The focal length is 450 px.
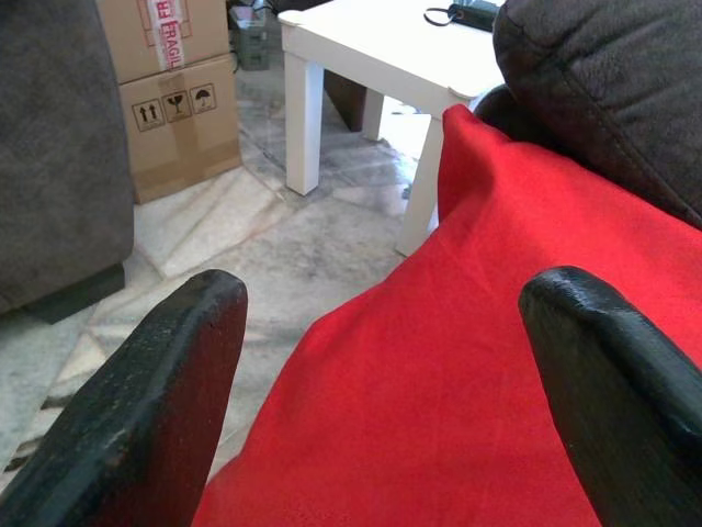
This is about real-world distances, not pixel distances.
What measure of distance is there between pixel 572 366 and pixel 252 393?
2.078 feet

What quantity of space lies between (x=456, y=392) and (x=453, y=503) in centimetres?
6.3

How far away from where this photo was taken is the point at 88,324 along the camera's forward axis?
0.70 m

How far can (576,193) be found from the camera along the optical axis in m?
0.25

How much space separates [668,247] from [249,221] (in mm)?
747

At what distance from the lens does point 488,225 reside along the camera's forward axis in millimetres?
267

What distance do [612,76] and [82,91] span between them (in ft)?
1.70

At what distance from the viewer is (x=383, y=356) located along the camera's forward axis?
0.986ft

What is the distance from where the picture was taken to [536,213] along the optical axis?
0.26m

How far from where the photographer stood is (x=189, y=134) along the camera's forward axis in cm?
84.5

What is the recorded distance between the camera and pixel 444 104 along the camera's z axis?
24.04 inches

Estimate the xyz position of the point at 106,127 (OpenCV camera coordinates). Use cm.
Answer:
(-29.9, -16.6, 53.4)

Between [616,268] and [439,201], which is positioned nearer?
[616,268]

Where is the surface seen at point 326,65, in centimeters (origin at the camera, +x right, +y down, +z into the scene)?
(-4.3, -31.6, 69.8)

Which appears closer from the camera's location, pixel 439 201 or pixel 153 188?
pixel 439 201

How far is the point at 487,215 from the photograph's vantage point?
268 millimetres

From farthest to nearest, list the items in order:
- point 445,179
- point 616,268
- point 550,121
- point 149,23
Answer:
point 149,23 > point 445,179 > point 550,121 > point 616,268
